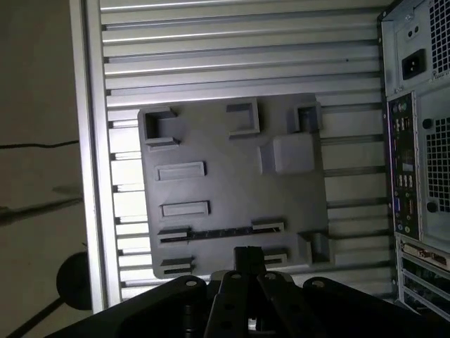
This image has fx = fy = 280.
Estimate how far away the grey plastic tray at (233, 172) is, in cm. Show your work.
True span ≈ 21.5 cm
Opposite edges: (146, 193), (323, 177)
Span in pixels = √((323 − 146)² + (193 − 177)²) = 178 px
Depth = focal length × true span ÷ span in pixels = 280 × 21.5 ÷ 178 = 33.8 cm
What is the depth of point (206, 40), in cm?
34.0
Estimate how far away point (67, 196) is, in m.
1.152
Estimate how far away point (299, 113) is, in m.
0.314
